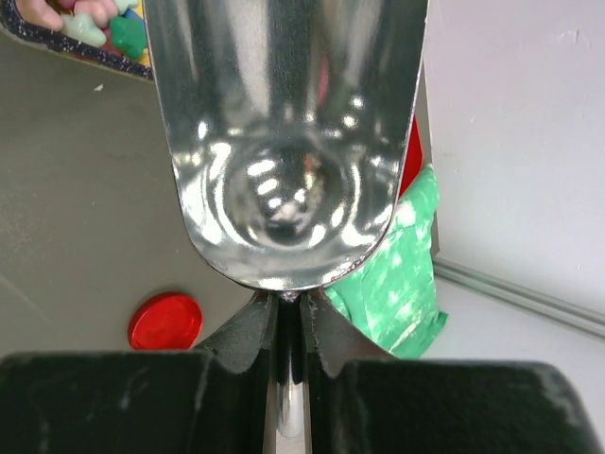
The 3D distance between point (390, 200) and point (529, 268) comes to 62.4 centimeters.
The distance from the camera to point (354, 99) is 10.7 centimeters.
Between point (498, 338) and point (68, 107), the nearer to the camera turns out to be point (68, 107).
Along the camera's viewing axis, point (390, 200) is 10.9 centimeters out.
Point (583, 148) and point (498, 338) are 33.4 centimeters apart.
